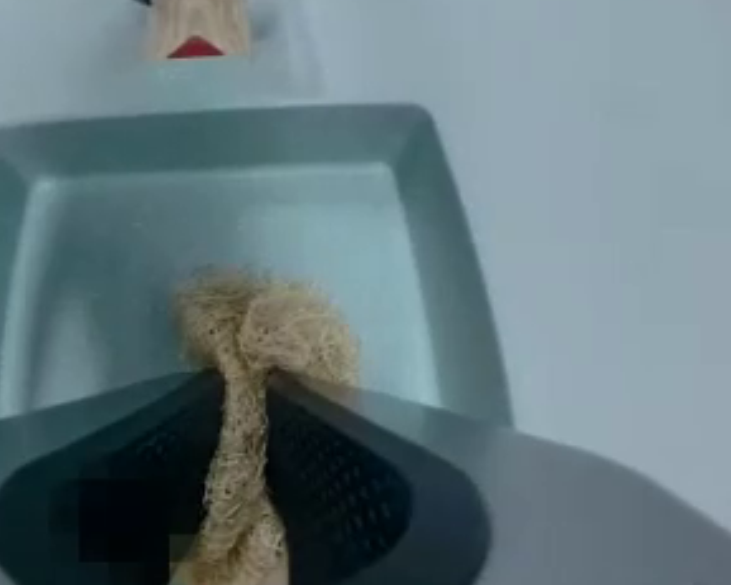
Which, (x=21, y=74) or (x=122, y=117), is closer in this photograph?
(x=122, y=117)

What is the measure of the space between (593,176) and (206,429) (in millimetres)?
184

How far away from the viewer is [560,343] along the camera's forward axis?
0.14 m

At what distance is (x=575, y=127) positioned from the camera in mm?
174

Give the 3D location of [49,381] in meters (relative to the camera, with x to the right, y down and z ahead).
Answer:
(-0.099, 0.035, 0.101)

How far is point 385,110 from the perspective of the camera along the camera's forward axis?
0.375 feet

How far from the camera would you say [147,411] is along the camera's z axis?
0.07m

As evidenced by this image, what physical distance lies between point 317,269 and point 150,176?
0.07 meters

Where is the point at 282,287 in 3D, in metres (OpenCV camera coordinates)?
(-0.027, -0.001, 0.128)

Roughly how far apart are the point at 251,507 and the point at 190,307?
0.214ft

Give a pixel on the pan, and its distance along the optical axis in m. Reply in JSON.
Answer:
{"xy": [175, 226], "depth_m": 0.120}

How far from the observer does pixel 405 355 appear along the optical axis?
131 millimetres

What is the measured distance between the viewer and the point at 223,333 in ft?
0.39

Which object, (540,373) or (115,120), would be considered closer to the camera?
(115,120)

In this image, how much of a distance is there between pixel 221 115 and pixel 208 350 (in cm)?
7.6

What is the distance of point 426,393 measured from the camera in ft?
0.43

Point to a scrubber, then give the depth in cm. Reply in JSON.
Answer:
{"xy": [261, 325], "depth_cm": 12.1}

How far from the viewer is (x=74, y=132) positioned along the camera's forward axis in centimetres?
9.3
